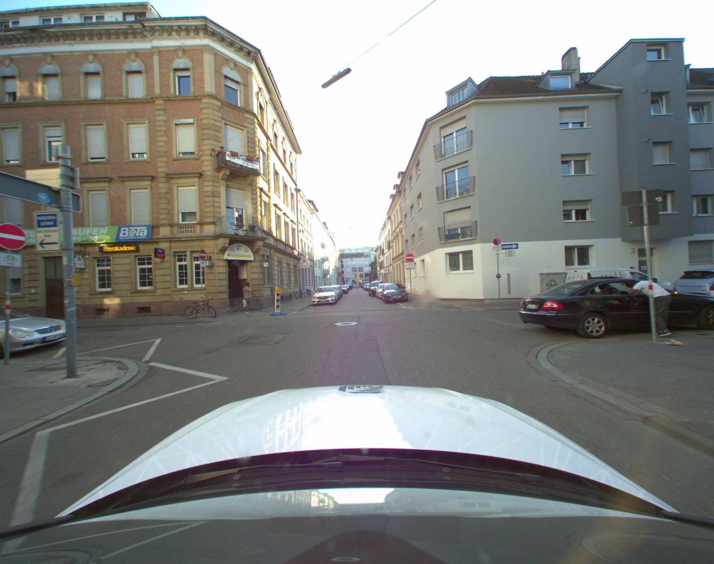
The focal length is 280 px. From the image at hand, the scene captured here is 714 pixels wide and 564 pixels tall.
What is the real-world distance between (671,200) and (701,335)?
48.1 feet

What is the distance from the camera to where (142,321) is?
14.5m

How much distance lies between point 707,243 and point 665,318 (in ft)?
55.2

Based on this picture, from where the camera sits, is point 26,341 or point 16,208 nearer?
point 26,341

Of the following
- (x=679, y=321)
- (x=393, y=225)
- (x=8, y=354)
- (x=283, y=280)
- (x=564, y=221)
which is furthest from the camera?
(x=393, y=225)

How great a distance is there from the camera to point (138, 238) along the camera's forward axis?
15895mm

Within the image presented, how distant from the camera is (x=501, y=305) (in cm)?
1445

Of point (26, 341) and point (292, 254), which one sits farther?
point (292, 254)

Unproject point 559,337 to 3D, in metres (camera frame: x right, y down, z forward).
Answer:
(5.14, 1.38, 7.02)

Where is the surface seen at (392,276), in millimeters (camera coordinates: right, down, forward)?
(5429, -828, 42117)

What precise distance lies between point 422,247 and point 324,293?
8.65 metres

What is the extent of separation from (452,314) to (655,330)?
602 centimetres

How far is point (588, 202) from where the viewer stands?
53.3 feet

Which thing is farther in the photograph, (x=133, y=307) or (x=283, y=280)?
(x=283, y=280)

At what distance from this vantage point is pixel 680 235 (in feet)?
49.4

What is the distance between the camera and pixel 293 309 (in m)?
18.6

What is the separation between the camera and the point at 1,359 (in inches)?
286

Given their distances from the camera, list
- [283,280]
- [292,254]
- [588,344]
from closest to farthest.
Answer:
[588,344] → [283,280] → [292,254]

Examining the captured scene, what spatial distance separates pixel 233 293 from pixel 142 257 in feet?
17.9

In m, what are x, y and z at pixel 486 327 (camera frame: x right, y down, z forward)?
(4.00, 1.37, 8.55)

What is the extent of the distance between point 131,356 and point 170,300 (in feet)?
35.0

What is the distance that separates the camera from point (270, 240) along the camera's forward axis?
67.4 feet

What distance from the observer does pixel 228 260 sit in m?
16.9
